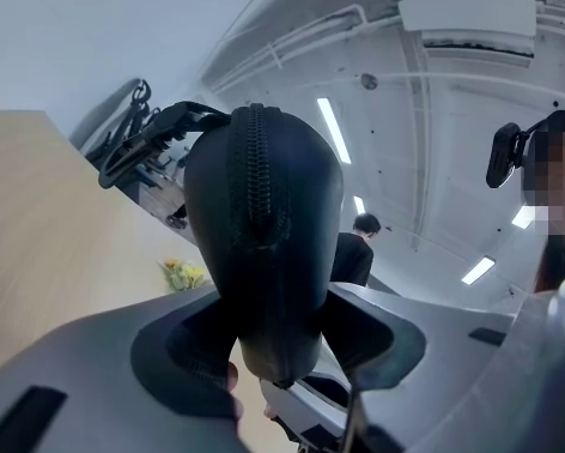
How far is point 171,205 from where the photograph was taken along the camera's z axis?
122.20 inches

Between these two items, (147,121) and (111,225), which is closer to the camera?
(111,225)

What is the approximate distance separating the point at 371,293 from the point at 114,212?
0.744 metres

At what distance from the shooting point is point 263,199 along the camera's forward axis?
0.065 metres

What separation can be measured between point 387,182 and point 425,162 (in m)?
1.406

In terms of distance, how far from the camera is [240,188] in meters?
0.065

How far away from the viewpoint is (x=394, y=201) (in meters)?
3.867

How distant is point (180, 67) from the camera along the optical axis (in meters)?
1.346

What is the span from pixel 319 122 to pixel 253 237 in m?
4.414

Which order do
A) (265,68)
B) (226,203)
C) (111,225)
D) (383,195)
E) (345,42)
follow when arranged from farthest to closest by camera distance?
(383,195) > (265,68) > (345,42) > (111,225) > (226,203)

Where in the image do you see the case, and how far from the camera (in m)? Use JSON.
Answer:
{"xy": [262, 213], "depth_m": 0.066}

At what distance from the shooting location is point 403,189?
3313 millimetres

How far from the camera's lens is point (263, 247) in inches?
2.77

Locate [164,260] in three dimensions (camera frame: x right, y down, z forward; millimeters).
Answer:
(-424, 136, 594)

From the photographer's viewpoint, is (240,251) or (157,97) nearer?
(240,251)

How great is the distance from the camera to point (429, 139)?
1.845 meters

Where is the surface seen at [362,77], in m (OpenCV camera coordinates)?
(0.832, -1.474, 1.370)

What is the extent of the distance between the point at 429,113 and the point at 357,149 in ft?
6.380
